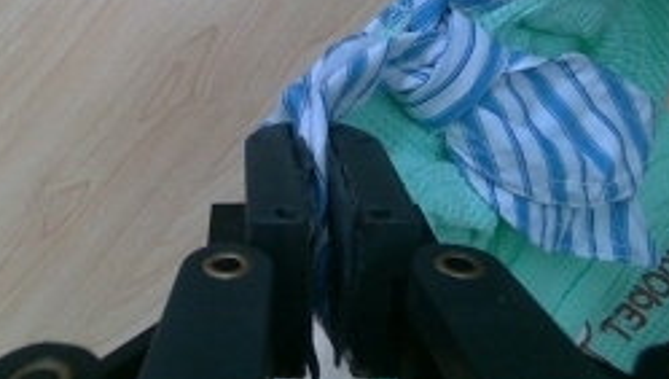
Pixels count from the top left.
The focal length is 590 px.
| the surface at (60, 315) camera distance | 24.1 cm |
| far object the surface at (296, 165) vs the surface at (135, 275) | the surface at (135, 275) |
| the surface at (283, 4) distance from viewpoint | 28.4 cm |
| nearer the camera, the surface at (441, 262) or the surface at (162, 73) | the surface at (441, 262) |
| distance from camera to the surface at (635, 9) | 13.5 cm |
